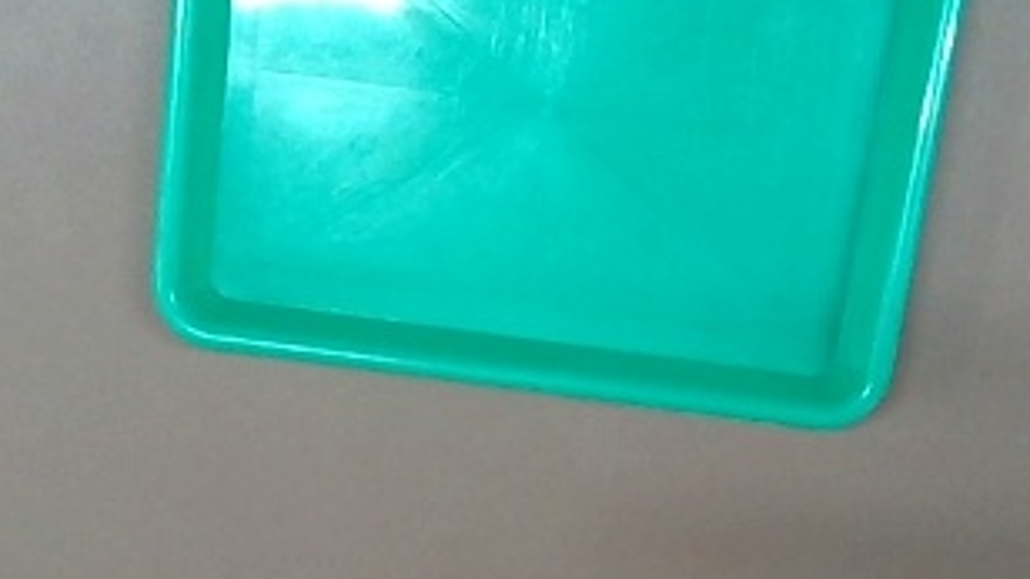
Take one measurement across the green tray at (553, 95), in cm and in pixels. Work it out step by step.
Actual size ≈ 33.3 cm
Edges: (174, 43), (934, 141)
Apparent size = √((934 − 174)² + (141 − 43)²) = 766 px
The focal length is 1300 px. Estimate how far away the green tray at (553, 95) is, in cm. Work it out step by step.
Depth = focal length × actual size / apparent size = 1300 × 33.3 / 766 = 56.5 cm
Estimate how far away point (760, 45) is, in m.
0.578
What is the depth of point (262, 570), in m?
0.644
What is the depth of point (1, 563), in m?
0.648
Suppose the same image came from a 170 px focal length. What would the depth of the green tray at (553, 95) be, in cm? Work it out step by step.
Depth = focal length × actual size / apparent size = 170 × 33.3 / 766 = 7.4 cm
